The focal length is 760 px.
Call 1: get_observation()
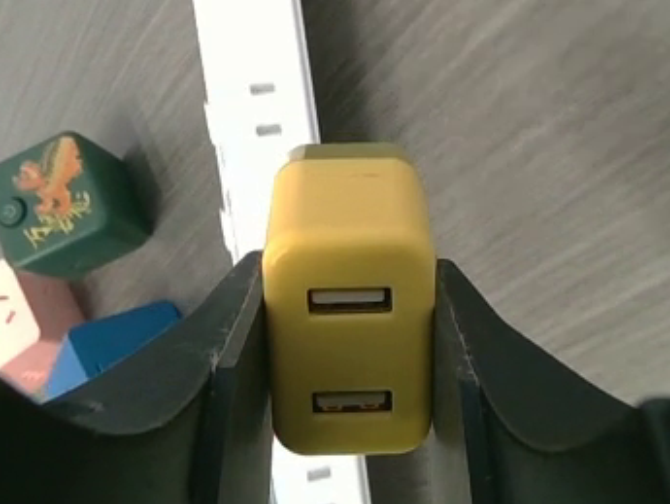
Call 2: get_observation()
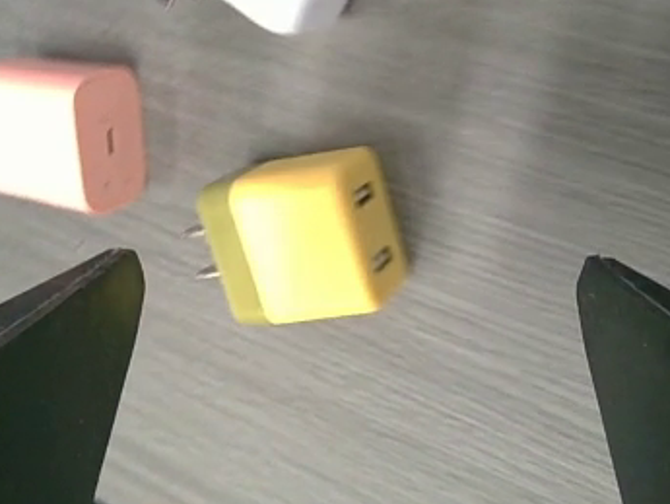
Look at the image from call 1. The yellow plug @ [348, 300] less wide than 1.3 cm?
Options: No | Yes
No
